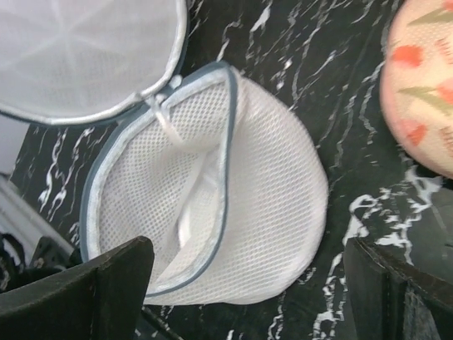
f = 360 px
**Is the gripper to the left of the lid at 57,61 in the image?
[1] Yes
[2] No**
2

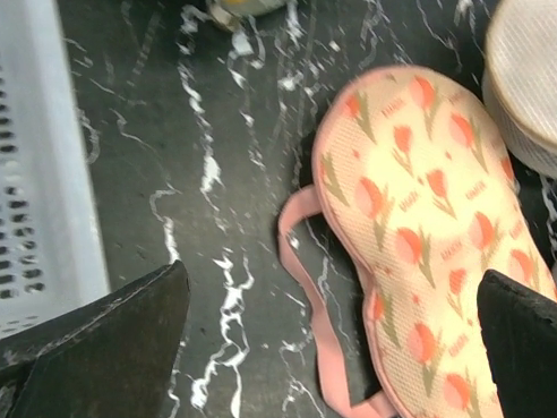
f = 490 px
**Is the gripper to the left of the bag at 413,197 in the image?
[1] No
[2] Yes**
2

